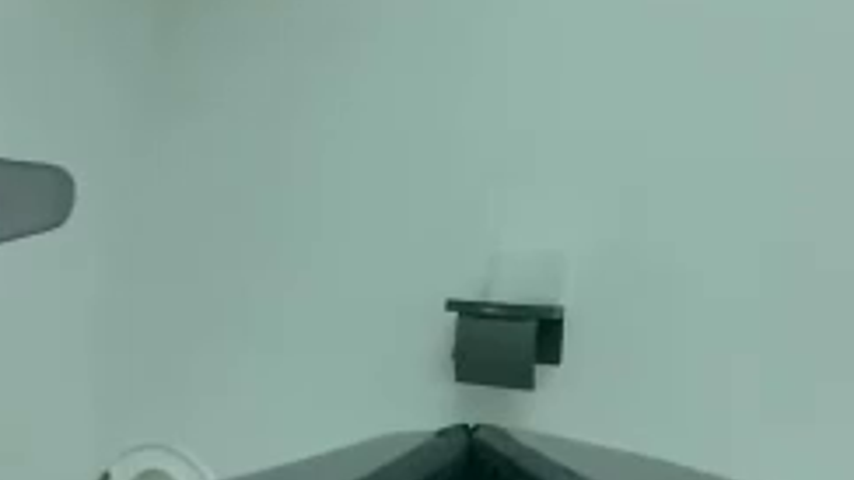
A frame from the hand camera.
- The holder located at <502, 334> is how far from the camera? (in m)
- 0.786 m
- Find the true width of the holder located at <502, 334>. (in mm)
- 171 mm
